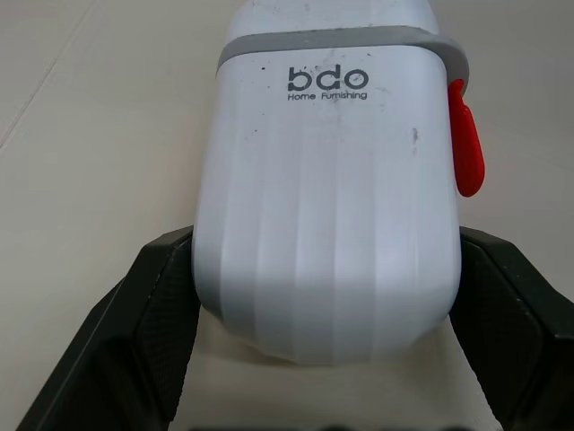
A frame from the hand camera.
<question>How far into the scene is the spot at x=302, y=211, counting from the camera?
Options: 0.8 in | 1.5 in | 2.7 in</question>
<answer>2.7 in</answer>
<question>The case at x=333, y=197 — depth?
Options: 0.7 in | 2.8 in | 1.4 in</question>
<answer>2.8 in</answer>
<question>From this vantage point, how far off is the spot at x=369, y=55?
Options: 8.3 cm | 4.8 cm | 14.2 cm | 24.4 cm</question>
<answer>8.3 cm</answer>
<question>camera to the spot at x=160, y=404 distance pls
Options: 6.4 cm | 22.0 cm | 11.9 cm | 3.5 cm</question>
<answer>6.4 cm</answer>
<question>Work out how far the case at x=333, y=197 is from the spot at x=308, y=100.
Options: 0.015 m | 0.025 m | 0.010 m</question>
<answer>0.025 m</answer>
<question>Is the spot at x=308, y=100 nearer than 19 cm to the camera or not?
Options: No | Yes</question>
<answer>Yes</answer>
